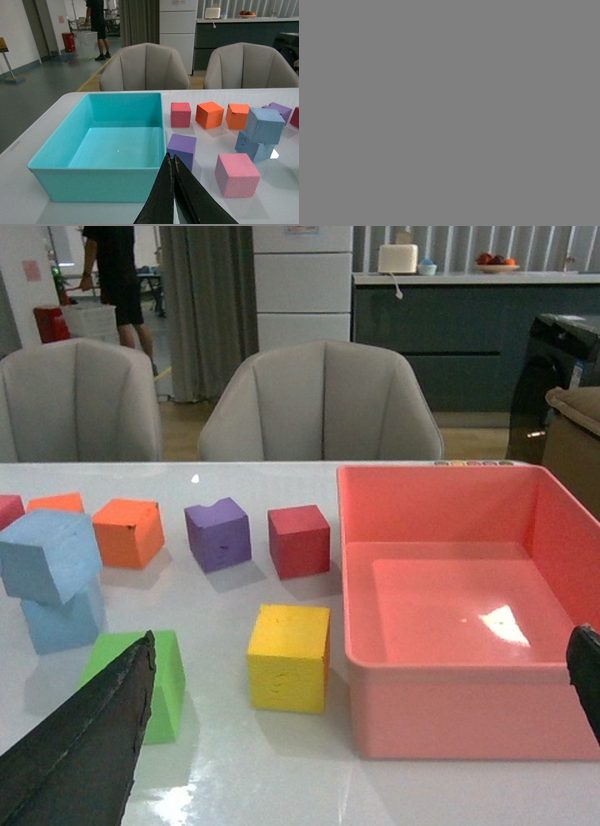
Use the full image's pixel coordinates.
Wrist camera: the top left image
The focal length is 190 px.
[request] The point at [279, 100] is how far from the camera? I need it in centimeters.
[reply] 75.2
[request] Quick one: depth of the point at [155, 206]? I need it in centimeters.
[reply] 6.5
[request] So how far is the point at [175, 71] from the point at [15, 198]? I need it in centimeters.
[reply] 86.2
[request] Range to the point at [126, 79]? I need it in centimeters.
[reply] 110.2
[request] Need to know how much deeper the point at [175, 71] is than the point at [15, 198]. I need it in centimeters.
[reply] 63.3
[request] For this image, determine the depth of the point at [20, 213]. I need it in centimeters.
[reply] 35.7
[request] Estimate the distance that separates the point at [155, 206] and the point at [126, 79]. I need it in centimeters.
[reply] 107.4
